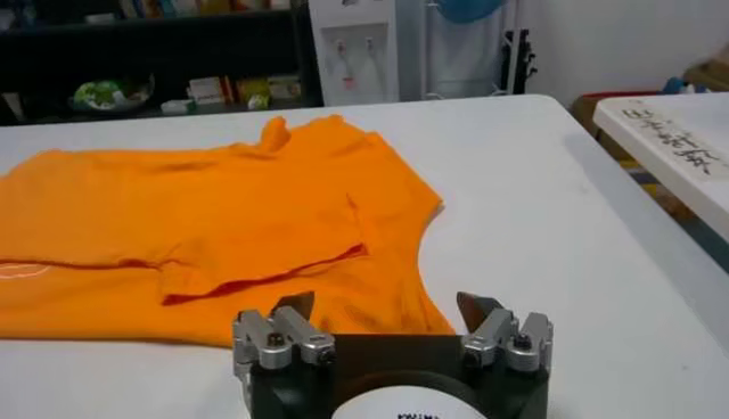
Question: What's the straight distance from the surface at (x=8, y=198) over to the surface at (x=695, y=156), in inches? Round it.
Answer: That's roughly 27 inches.

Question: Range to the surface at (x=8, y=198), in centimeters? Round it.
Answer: The camera is 43 centimeters from the surface at (x=8, y=198).

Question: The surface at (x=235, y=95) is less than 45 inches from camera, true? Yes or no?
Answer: No.

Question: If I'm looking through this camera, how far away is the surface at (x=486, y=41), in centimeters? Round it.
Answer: About 164 centimeters from the camera.

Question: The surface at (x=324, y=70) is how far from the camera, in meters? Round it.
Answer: 1.40 meters from the camera.

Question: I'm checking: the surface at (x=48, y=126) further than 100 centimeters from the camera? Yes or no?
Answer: No.

